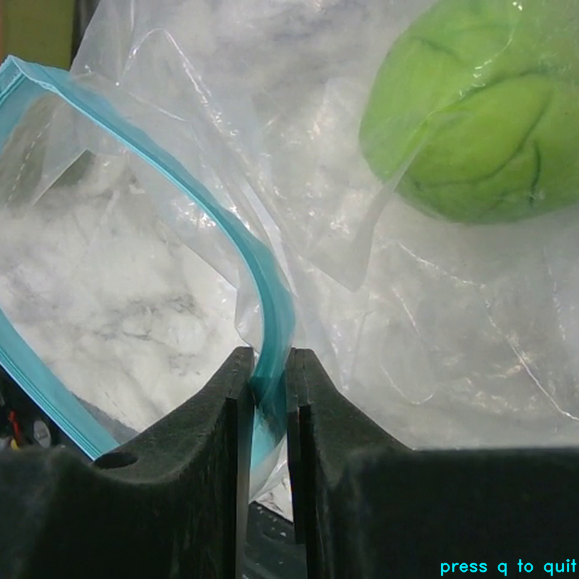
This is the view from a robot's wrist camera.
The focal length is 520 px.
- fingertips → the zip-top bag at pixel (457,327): 9.2 cm.
